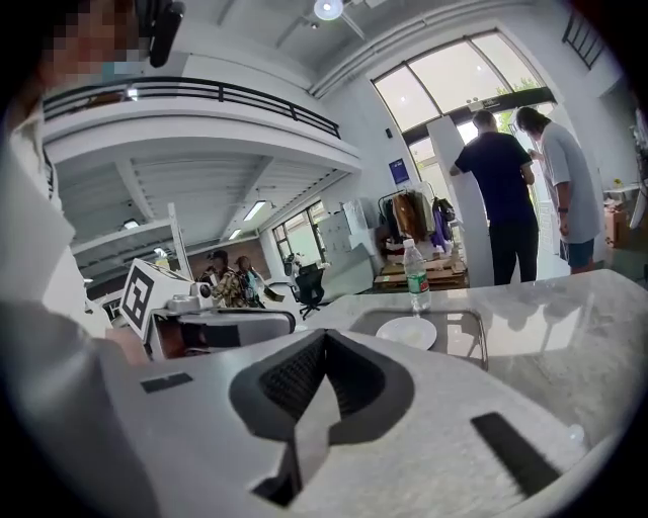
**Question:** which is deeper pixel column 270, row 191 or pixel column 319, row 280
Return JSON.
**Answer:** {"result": "pixel column 270, row 191"}

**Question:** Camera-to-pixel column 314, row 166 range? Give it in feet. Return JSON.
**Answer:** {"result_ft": 10.1}

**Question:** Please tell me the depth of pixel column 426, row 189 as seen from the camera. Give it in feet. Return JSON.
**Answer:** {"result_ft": 7.3}

